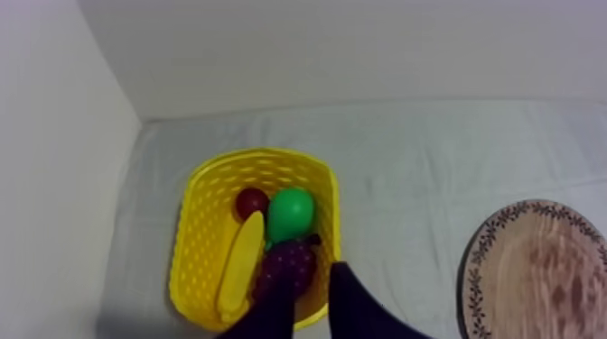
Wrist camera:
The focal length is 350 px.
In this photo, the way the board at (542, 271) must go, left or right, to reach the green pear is left.
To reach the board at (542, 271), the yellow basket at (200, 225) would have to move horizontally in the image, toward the right.
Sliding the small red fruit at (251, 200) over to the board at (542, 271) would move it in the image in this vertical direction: down.
